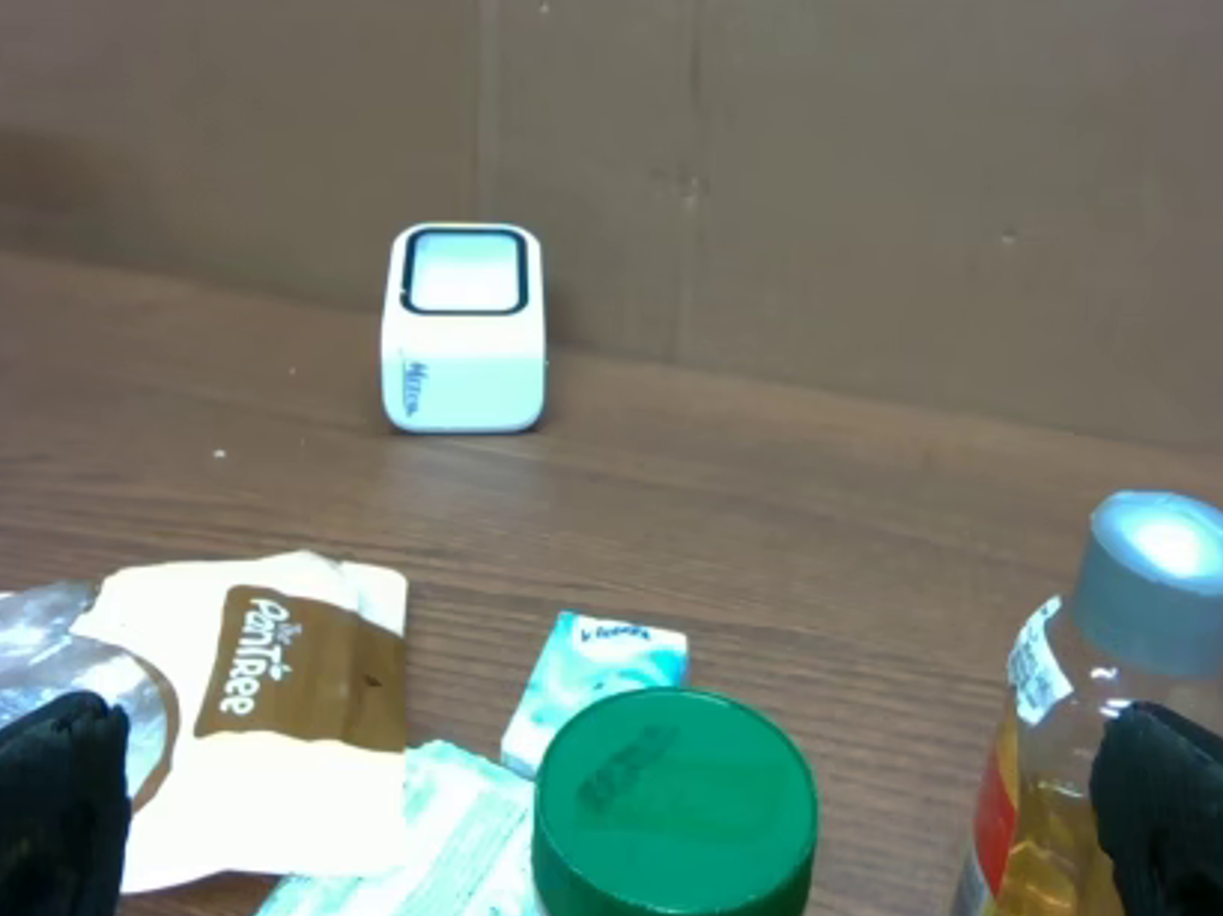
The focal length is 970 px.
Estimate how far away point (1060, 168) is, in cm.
53.5
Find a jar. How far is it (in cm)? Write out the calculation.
Location: (675, 807)
Opposite edges: (535, 813), (815, 813)
Size in pixels = 815 − 535 = 280 px
Physical size ≈ 6.2 cm
Distance from the camera = focal length × physical size ÷ size in pixels = 970 × 6.2 ÷ 280 = 21.5 cm
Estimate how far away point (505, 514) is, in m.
0.47
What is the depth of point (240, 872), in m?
0.26
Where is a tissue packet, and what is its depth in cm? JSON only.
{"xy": [607, 657], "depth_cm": 34.3}
